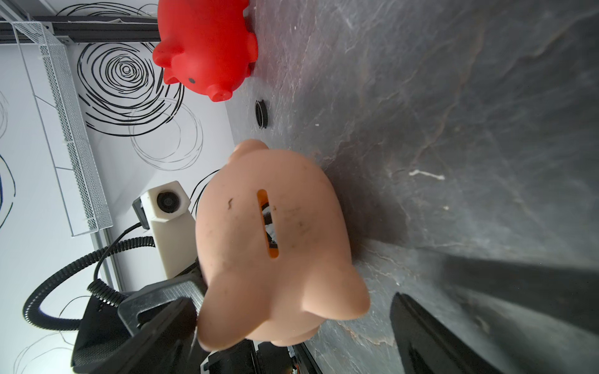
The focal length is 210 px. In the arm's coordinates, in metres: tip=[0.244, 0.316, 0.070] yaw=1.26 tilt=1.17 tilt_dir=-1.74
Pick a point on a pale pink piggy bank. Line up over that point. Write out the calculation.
Pale pink piggy bank: pixel (292, 283)
Going straight down, the gripper lands at: (304, 301)
Offset right in the image ≈ -0.008 m
Offset up in the image ≈ 0.004 m
Image right, in the arm's axes = (cos(yaw), sin(yaw)) = (cos(1.26), sin(1.26)) = (0.306, 0.952)
Image up, in the arm's axes = (-sin(yaw), cos(yaw)) = (-0.952, 0.306)
Move = offset right × image right + offset up × image up = -0.008 × (0.306, 0.952) + 0.004 × (-0.952, 0.306) = (-0.006, -0.006) m
Target = tip + move = (0.244, 0.316) + (-0.006, -0.006) = (0.238, 0.310) m
Length of the move = √((-0.006)² + (-0.006)²) = 0.008 m
Lined up to begin with (within 0.02 m)? 0.008 < 0.02, so yes
